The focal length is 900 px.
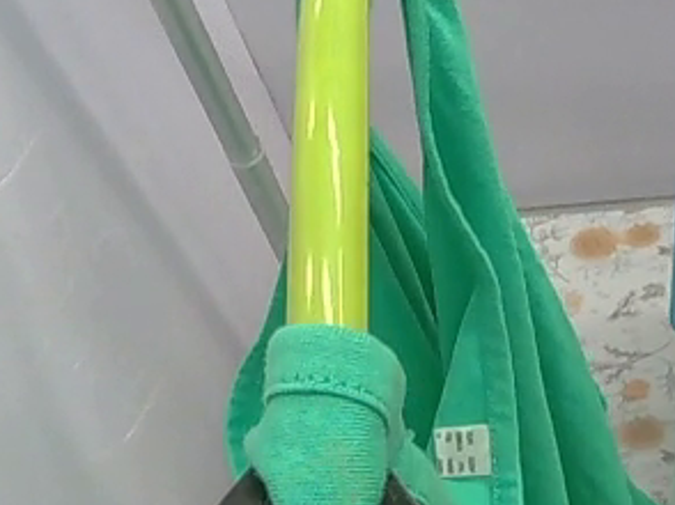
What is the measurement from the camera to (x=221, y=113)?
0.558m

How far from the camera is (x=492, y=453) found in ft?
0.620

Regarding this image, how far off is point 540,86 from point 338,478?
27.79 inches

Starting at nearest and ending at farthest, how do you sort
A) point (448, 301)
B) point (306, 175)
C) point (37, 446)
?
point (306, 175) → point (448, 301) → point (37, 446)

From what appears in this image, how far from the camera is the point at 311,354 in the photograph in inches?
4.82

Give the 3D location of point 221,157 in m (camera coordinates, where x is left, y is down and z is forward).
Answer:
(0.096, -0.077, 0.762)

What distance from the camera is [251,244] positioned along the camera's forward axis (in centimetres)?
79.5

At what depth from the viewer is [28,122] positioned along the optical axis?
1.835 ft

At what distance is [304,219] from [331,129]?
0.056 feet

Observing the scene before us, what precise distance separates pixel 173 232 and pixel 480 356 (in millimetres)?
519

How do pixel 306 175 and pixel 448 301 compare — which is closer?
pixel 306 175

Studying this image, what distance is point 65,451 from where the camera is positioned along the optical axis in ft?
1.818

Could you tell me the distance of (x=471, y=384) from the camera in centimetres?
19.4

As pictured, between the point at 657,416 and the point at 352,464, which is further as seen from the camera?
the point at 657,416

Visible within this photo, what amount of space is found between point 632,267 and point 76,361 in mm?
456

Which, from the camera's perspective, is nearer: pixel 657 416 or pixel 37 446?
pixel 37 446

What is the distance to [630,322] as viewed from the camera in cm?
71.8

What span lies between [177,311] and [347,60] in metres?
0.550

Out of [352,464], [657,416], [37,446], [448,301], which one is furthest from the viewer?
[657,416]

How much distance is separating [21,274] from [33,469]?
117mm

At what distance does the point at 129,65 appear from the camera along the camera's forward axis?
2.157 feet

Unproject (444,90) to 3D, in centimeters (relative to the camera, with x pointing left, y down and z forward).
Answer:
(-2.3, -3.4, 19.9)

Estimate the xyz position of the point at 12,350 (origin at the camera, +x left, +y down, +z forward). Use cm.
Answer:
(19.1, 5.7, 52.4)
